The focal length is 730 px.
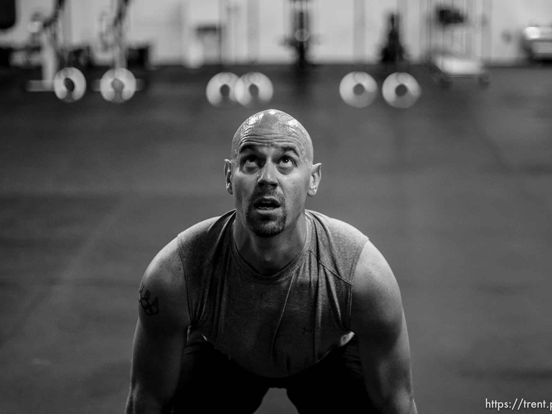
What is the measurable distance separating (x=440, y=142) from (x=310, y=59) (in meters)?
5.24

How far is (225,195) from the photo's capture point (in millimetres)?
4882

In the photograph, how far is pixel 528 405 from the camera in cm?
245

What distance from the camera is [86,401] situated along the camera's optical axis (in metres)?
2.48

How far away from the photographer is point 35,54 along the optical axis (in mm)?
10097

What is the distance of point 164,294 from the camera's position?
64.7 inches

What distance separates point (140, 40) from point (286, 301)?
10.6m

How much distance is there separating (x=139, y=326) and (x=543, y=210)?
11.3ft

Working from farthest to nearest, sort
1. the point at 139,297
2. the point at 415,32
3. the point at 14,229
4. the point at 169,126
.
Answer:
1. the point at 415,32
2. the point at 169,126
3. the point at 14,229
4. the point at 139,297

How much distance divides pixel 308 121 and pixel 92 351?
4307 millimetres

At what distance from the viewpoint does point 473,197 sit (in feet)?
15.7

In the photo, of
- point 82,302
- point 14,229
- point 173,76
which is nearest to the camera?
point 82,302

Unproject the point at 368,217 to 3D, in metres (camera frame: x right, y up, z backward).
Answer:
(0.56, -0.06, -4.43)

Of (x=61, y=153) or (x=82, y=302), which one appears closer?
(x=82, y=302)

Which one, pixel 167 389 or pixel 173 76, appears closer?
pixel 167 389

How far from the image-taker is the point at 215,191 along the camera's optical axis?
4.98 m

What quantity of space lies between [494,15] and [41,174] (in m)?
8.25

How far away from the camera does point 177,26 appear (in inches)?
457

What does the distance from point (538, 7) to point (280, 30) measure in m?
4.01

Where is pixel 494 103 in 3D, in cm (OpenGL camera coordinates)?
(224, 105, -748)

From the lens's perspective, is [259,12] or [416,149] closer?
[416,149]

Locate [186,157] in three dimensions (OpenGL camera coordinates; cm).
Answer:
(-71, 40, -585)

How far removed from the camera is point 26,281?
140 inches
